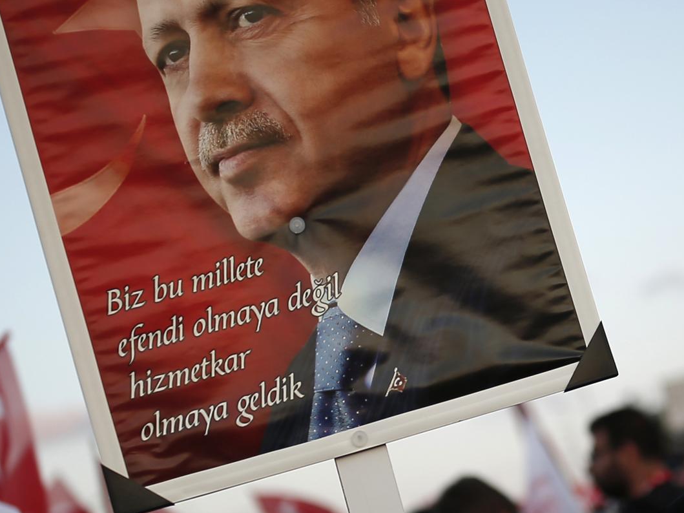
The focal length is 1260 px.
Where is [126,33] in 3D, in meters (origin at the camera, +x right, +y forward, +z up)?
(-0.48, 2.95, 0.49)

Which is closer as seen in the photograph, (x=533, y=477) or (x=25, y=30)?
(x=25, y=30)

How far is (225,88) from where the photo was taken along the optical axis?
2873 mm

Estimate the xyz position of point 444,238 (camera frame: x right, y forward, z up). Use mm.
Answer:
(227, 2795, 39)

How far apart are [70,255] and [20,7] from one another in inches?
22.7

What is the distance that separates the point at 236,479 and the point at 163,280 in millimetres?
467

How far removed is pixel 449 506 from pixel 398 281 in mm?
4615

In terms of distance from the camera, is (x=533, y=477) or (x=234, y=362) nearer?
(x=234, y=362)

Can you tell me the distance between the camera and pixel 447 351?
2.74m

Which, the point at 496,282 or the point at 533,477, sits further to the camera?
the point at 533,477

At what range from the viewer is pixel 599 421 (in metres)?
6.10

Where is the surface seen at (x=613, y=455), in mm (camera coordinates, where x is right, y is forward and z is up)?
(1290, 5879, -940)

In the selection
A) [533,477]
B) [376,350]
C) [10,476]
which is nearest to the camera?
[376,350]

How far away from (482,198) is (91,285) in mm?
880

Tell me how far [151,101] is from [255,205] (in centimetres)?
34

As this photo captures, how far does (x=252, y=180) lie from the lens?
2840mm

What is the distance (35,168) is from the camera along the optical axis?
2878 millimetres

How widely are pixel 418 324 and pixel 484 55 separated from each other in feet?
2.10

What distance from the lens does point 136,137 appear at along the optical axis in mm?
2895

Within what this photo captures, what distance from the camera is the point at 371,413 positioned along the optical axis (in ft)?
8.94

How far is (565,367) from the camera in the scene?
2734mm

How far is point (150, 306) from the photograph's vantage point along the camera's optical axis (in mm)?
2805

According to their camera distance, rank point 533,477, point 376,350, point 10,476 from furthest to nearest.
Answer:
1. point 533,477
2. point 10,476
3. point 376,350
